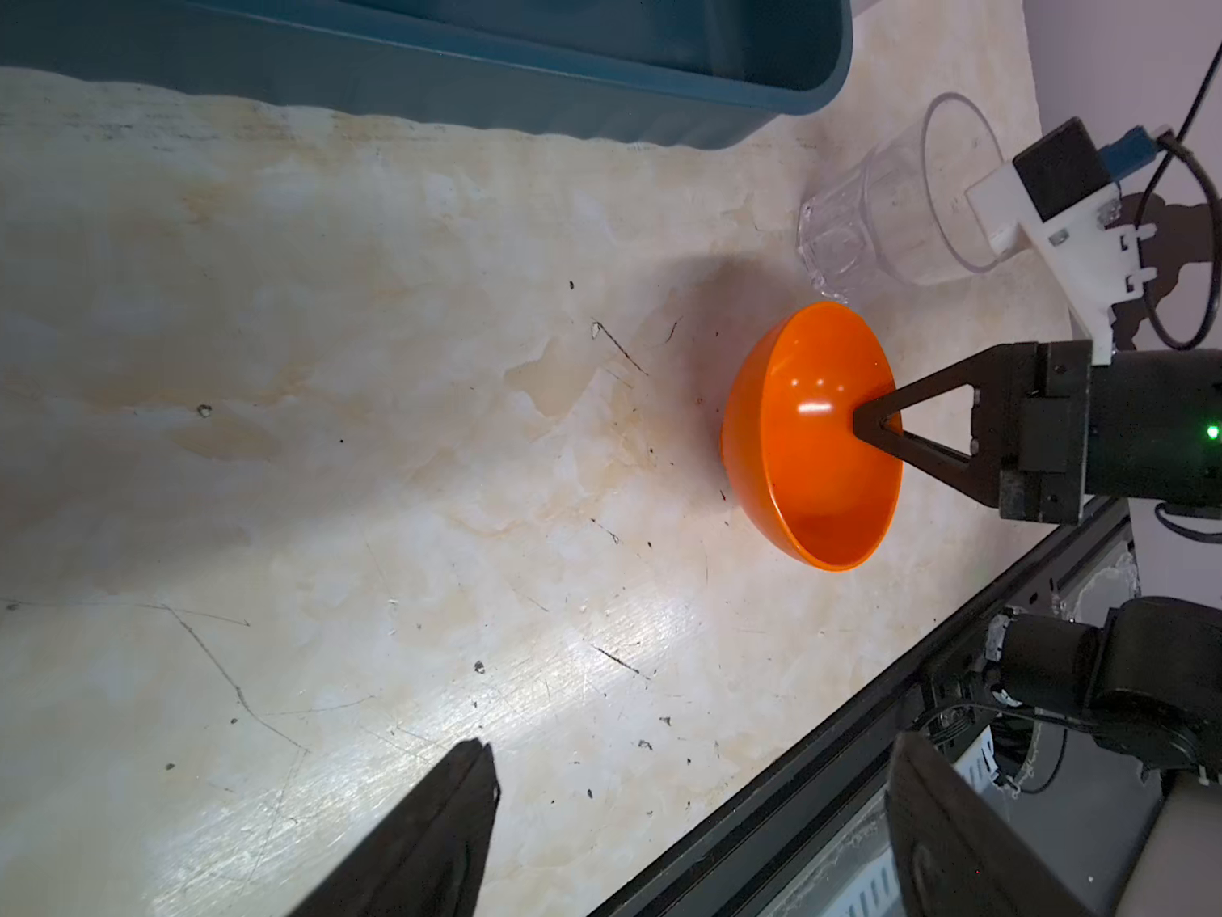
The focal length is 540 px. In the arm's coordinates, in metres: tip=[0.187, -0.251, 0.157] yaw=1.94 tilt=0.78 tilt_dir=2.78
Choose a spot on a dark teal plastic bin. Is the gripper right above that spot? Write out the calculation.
Dark teal plastic bin: pixel (669, 72)
Where the gripper would land: (473, 628)
Error right in the image ≈ 0.043 m
Error up in the image ≈ 0.188 m
Image right, in the arm's axes = (cos(yaw), sin(yaw)) = (cos(1.94), sin(1.94)) = (-0.361, 0.933)
Image up, in the arm's axes = (-sin(yaw), cos(yaw)) = (-0.933, -0.361)
Move = error right × image right + error up × image up = 0.043 × (-0.361, 0.933) + 0.188 × (-0.933, -0.361) = (-0.191, -0.028) m
Target = tip + move = (0.187, -0.251) + (-0.191, -0.028) = (-0.004, -0.279) m
Distance to move = √((-0.191)² + (-0.028)²) = 0.193 m
Lined up (within 0.02 m)? 0.193 ≥ 0.02, so no
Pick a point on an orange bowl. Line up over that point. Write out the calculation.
Orange bowl: pixel (815, 487)
Where the gripper would land: (473, 628)
Error right in the image ≈ 0.164 m
Error up in the image ≈ 0.056 m
Image right, in the arm's axes = (cos(yaw), sin(yaw)) = (cos(1.94), sin(1.94)) = (-0.361, 0.933)
Image up, in the arm's axes = (-sin(yaw), cos(yaw)) = (-0.933, -0.361)
Move = error right × image right + error up × image up = 0.164 × (-0.361, 0.933) + 0.056 × (-0.933, -0.361) = (-0.111, 0.133) m
Target = tip + move = (0.187, -0.251) + (-0.111, 0.133) = (0.076, -0.118) m
Distance to move = √((-0.111)² + 0.133²) = 0.173 m
Lined up to begin with (within 0.02 m)? 0.173 ≥ 0.02, so no
